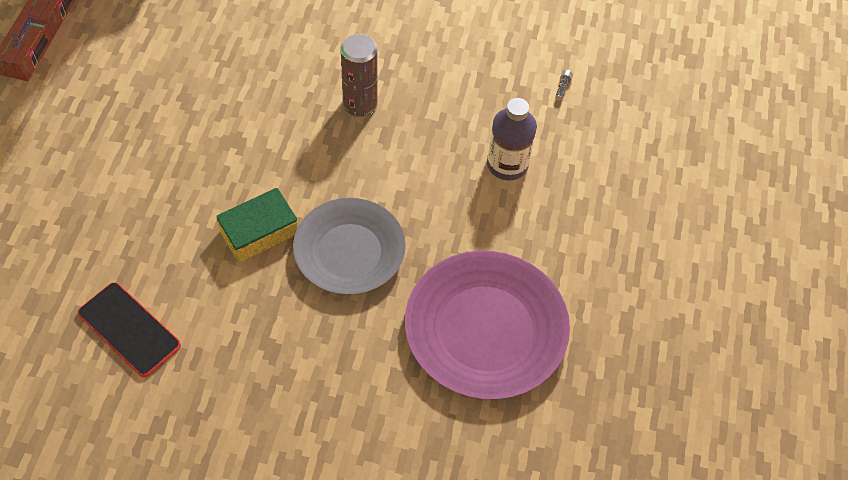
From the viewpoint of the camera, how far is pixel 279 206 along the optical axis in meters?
1.48

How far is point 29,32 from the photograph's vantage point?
162.7cm

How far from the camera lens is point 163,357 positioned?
1.39 metres

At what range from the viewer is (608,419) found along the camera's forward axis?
1.38 metres

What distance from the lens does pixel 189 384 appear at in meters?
1.38

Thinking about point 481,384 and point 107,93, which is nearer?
point 481,384

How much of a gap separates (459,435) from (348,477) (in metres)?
0.15

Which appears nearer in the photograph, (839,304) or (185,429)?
(185,429)

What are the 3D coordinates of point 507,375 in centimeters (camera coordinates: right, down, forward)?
(11.0, 17.8, 139.7)

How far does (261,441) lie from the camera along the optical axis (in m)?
1.35

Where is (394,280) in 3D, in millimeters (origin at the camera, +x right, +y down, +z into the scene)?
(-41, 56, 1474)

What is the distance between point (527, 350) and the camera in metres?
1.42

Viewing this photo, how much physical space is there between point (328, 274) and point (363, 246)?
0.219 ft

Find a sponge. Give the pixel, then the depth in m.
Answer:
[257, 224], 1.464 m

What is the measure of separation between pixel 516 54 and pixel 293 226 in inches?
18.91

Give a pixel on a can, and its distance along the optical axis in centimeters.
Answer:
(359, 74), 152.7 centimeters

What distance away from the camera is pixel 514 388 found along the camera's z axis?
1.38 m

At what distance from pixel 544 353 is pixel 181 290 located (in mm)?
500

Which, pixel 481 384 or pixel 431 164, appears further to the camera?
pixel 431 164
